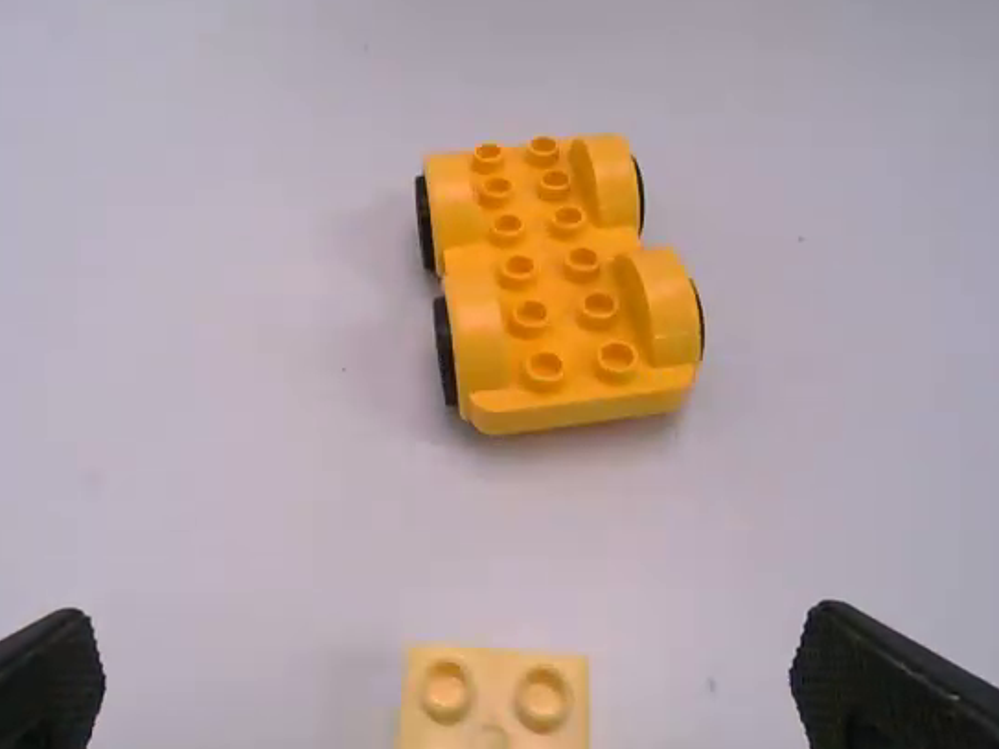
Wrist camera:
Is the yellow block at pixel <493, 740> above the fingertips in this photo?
no
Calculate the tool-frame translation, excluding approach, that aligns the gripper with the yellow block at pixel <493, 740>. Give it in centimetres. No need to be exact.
right by 1 / down by 3
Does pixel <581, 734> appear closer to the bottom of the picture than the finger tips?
yes
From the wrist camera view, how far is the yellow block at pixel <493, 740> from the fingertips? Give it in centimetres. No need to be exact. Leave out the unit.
3
